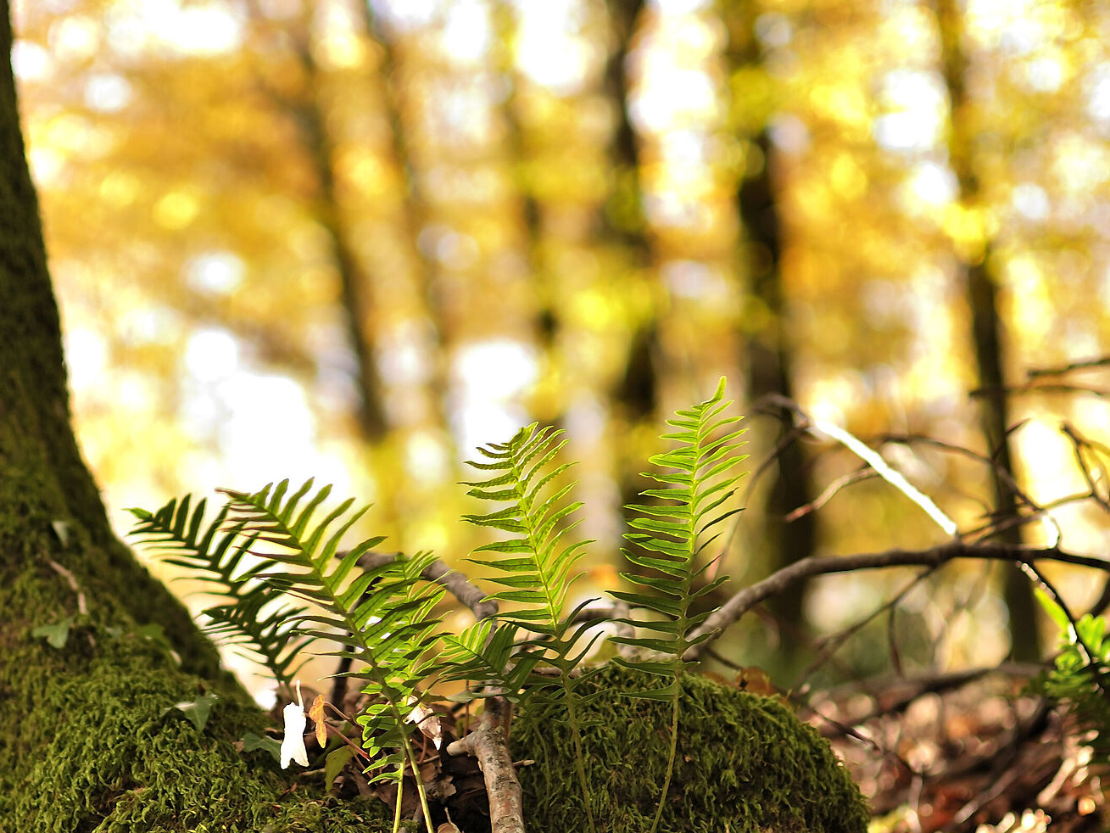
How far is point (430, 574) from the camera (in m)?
1.858
